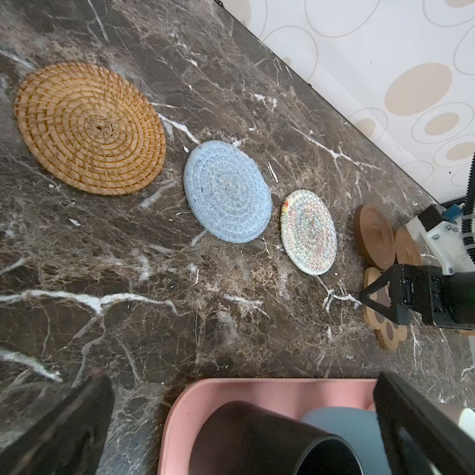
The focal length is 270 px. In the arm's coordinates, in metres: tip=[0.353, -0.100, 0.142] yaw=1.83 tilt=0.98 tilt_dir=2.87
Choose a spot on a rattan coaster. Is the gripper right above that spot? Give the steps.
Rattan coaster: pixel (90, 127)
Going straight down, the gripper lands at: (133, 365)
Offset right in the image ~ -0.055 m
Offset up in the image ~ 0.164 m
Image right, in the arm's axes = (cos(yaw), sin(yaw)) = (cos(1.83), sin(1.83)) = (-0.256, 0.967)
Image up, in the arm's axes = (-sin(yaw), cos(yaw)) = (-0.967, -0.256)
Move = offset right * image right + offset up * image up = -0.055 * (-0.256, 0.967) + 0.164 * (-0.967, -0.256) = (-0.145, -0.095) m
Goal = tip + move = (0.353, -0.100) + (-0.145, -0.095) = (0.208, -0.195) m
Distance to move = sqrt((-0.145)**2 + (-0.095)**2) = 0.173 m
Lined up (within 0.02 m)? 0.173 >= 0.02, so no
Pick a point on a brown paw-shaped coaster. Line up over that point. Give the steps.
Brown paw-shaped coaster: pixel (391, 333)
Going straight down, the gripper lands at: (133, 365)
Offset right in the image ~ 0.380 m
Offset up in the image ~ 0.019 m
Image right, in the arm's axes = (cos(yaw), sin(yaw)) = (cos(1.83), sin(1.83)) = (-0.256, 0.967)
Image up, in the arm's axes = (-sin(yaw), cos(yaw)) = (-0.967, -0.256)
Move = offset right * image right + offset up * image up = 0.380 * (-0.256, 0.967) + 0.019 * (-0.967, -0.256) = (-0.116, 0.363) m
Goal = tip + move = (0.353, -0.100) + (-0.116, 0.363) = (0.237, 0.263) m
Distance to move = sqrt((-0.116)**2 + 0.363**2) = 0.381 m
Lined up before moving (within 0.02 m)? 0.381 >= 0.02, so no
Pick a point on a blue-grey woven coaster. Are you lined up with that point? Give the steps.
Blue-grey woven coaster: pixel (228, 193)
Going straight down, the gripper lands at: (133, 365)
Offset right in the image ~ 0.074 m
Offset up in the image ~ 0.149 m
Image right, in the arm's axes = (cos(yaw), sin(yaw)) = (cos(1.83), sin(1.83)) = (-0.256, 0.967)
Image up, in the arm's axes = (-sin(yaw), cos(yaw)) = (-0.967, -0.256)
Move = offset right * image right + offset up * image up = 0.074 * (-0.256, 0.967) + 0.149 * (-0.967, -0.256) = (-0.163, 0.033) m
Goal = tip + move = (0.353, -0.100) + (-0.163, 0.033) = (0.190, -0.067) m
Distance to move = sqrt((-0.163)**2 + 0.033**2) = 0.166 m
Lined up (within 0.02 m)? 0.166 >= 0.02, so no
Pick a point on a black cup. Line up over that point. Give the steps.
Black cup: pixel (251, 441)
Going straight down, the gripper lands at: (133, 365)
Offset right in the image ~ 0.063 m
Offset up in the image ~ -0.043 m
Image right, in the arm's axes = (cos(yaw), sin(yaw)) = (cos(1.83), sin(1.83)) = (-0.256, 0.967)
Image up, in the arm's axes = (-sin(yaw), cos(yaw)) = (-0.967, -0.256)
Move = offset right * image right + offset up * image up = 0.063 * (-0.256, 0.967) + (-0.043) * (-0.967, -0.256) = (0.025, 0.072) m
Goal = tip + move = (0.353, -0.100) + (0.025, 0.072) = (0.378, -0.028) m
Distance to move = sqrt(0.025**2 + 0.072**2) = 0.076 m
Lined up before moving (within 0.02 m)? 0.076 >= 0.02, so no
